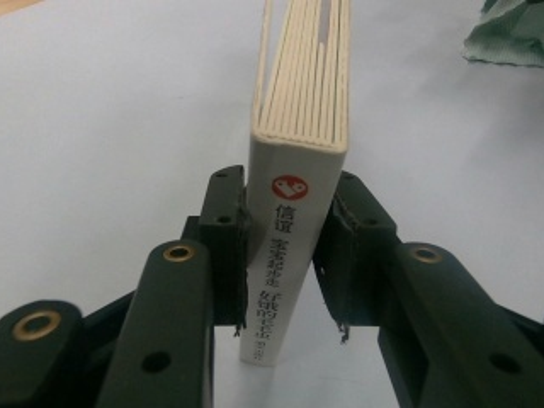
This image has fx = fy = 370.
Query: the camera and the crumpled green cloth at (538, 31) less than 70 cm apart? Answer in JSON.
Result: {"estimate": true}
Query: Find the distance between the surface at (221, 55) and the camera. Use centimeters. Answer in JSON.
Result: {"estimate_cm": 30.5}
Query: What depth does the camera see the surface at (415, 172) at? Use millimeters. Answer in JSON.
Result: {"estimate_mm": 239}
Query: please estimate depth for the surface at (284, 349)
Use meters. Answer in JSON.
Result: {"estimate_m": 0.162}
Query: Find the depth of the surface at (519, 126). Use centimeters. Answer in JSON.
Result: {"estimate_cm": 28.2}
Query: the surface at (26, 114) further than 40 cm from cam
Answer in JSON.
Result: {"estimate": false}
